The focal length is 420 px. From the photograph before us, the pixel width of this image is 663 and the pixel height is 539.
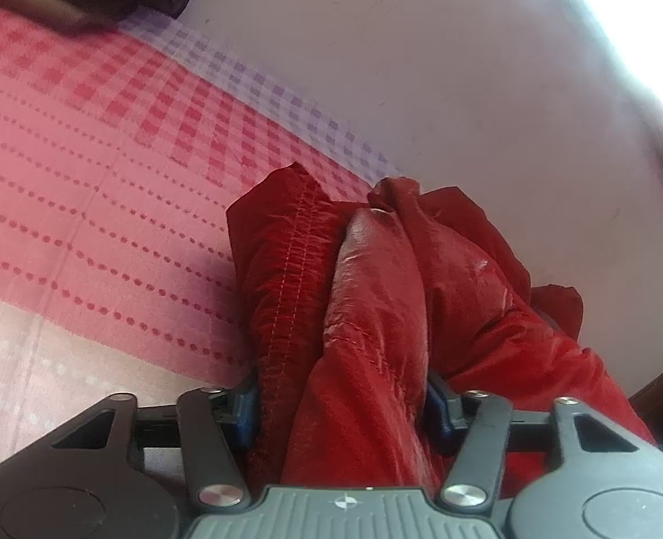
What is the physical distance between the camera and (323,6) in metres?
0.41

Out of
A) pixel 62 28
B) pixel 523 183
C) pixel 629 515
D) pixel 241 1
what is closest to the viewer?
pixel 629 515

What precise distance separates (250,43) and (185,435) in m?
0.47

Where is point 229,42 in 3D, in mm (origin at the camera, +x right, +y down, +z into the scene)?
(-122, -270, 430)

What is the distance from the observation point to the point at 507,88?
1.573 feet

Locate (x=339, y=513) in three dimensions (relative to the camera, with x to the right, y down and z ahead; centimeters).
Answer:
(0.1, 3.8, 5.6)

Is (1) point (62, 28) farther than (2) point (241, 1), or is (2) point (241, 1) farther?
(2) point (241, 1)

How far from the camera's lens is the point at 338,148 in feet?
1.57

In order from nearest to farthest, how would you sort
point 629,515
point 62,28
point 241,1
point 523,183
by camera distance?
point 629,515
point 62,28
point 241,1
point 523,183

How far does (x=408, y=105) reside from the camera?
49.4cm

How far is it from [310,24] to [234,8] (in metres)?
0.09

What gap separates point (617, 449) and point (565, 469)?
0.02 meters

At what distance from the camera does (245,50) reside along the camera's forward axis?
1.438ft

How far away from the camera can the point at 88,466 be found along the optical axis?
2.40 inches

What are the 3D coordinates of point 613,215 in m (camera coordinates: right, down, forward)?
(0.488, -0.098, 0.597)

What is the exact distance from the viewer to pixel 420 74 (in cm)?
46.8

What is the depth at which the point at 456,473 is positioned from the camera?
0.217 feet

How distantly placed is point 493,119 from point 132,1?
466 millimetres

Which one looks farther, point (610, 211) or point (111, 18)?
point (610, 211)

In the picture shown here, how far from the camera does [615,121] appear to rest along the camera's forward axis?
0.50 m

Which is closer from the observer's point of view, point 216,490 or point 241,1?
point 216,490

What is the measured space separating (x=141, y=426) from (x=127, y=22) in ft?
1.30

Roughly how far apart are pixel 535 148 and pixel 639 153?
8.43 inches
